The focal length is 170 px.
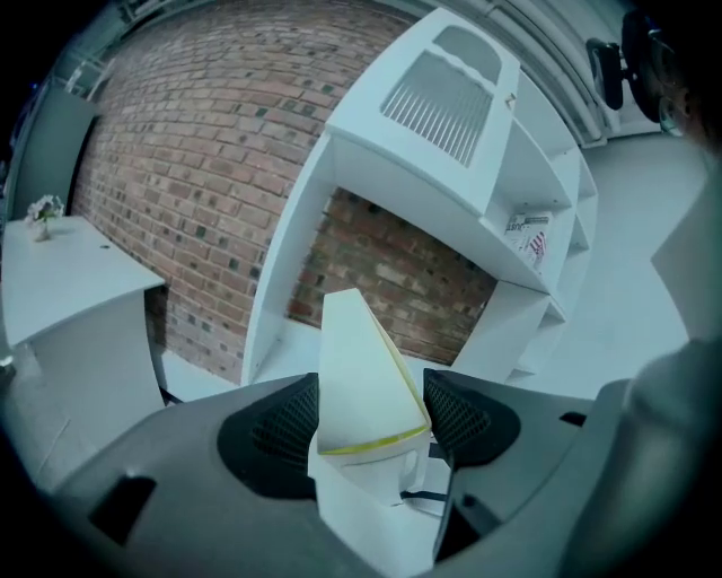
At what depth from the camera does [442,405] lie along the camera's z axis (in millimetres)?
68

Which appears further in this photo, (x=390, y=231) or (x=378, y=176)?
(x=390, y=231)

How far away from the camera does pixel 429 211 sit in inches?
13.66

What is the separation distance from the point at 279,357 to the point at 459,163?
60.2cm

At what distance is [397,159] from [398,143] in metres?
0.02

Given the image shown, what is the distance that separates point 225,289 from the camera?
51.0 cm

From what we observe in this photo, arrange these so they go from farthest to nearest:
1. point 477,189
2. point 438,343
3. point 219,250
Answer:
point 438,343 > point 219,250 > point 477,189

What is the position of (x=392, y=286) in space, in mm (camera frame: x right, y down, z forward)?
(94, -11, 601)

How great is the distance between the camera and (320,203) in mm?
372

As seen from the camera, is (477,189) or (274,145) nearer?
(477,189)

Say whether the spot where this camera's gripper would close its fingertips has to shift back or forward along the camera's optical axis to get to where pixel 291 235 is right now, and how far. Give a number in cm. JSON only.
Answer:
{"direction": "forward", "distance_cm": 15.7}

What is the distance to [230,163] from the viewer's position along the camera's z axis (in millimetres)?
407

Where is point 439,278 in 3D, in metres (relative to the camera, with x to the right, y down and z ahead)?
(0.281, -0.042, 0.623)

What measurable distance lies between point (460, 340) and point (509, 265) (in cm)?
45.7

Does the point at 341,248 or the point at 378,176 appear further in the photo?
the point at 341,248

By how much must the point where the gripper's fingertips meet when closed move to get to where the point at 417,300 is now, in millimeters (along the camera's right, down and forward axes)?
(191, -9, 523)

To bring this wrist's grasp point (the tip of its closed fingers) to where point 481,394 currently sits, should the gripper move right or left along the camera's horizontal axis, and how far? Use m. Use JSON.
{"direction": "right", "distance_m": 0.036}

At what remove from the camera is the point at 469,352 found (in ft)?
1.96

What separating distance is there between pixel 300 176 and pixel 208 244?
516mm

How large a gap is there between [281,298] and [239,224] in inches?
12.93

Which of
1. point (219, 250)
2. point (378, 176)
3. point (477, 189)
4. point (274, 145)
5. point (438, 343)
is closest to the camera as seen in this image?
point (477, 189)

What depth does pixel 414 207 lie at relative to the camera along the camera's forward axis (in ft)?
1.20

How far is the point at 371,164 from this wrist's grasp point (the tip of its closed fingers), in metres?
0.30

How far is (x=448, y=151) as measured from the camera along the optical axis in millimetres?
223

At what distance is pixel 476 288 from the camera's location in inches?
26.15

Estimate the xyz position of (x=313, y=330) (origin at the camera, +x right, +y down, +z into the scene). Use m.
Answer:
(-0.165, 0.129, 0.515)

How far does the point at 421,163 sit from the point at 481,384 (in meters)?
0.28
